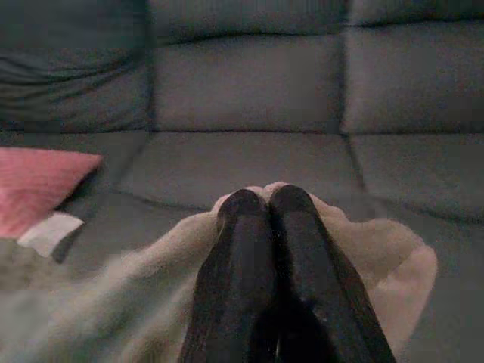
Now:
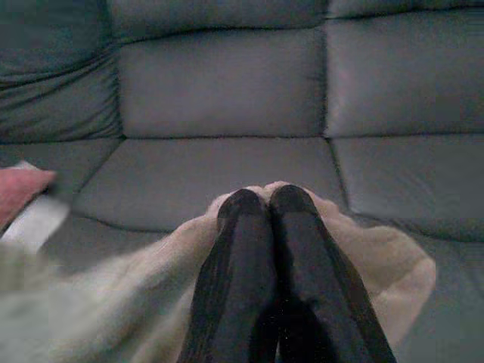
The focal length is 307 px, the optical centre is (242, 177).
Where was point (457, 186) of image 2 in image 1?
[462, 176]
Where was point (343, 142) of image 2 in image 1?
[359, 137]
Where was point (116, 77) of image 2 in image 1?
[152, 76]
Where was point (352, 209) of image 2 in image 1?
[368, 192]
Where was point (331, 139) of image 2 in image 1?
[348, 134]
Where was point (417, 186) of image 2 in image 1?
[426, 175]
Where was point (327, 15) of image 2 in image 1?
[345, 23]
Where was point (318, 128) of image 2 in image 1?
[336, 124]
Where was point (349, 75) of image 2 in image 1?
[364, 77]
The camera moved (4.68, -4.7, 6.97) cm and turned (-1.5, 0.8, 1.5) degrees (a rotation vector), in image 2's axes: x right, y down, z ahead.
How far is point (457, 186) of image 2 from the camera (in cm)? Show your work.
In image 1: (462, 176)
Lens distortion: small
Without the rotation = (462, 176) rotated by (1.5, -0.8, -1.5) degrees = (456, 162)
Disparity in y = 162 - 186 = -24 px
Pixels from centre = 162 - 177 = -15 px
Depth = (focal length * move down - pixels from centre * move ahead) / disparity = (307 * (-4.7) - (-15) * 6.97) / (-24) = (-1442.9 - (-104.55)) / (-24) = -1338.35 / (-24) = 55.8 cm
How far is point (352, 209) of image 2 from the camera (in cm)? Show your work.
In image 1: (368, 192)
Lens distortion: small
Without the rotation = (368, 192) rotated by (1.5, -0.8, -1.5) degrees = (363, 181)
Disparity in y = 181 - 209 = -28 px
Pixels from centre = 181 - 177 = 4 px
Depth = (focal length * move down - pixels from centre * move ahead) / disparity = (307 * (-4.7) - 4 * 6.97) / (-28) = (-1442.9 - 27.88) / (-28) = -1470.78 / (-28) = 52.5 cm
